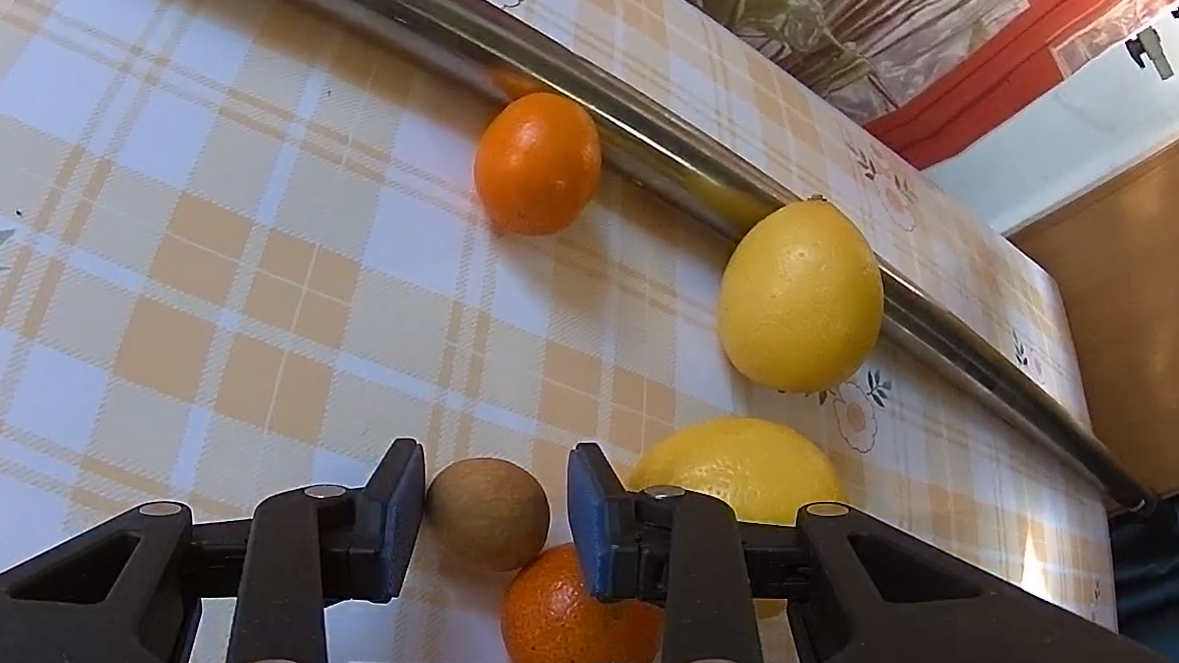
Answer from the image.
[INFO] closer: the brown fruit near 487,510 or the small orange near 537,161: brown fruit
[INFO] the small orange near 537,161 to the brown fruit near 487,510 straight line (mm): 92
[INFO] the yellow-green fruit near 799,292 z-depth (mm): 211
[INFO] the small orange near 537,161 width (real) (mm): 35
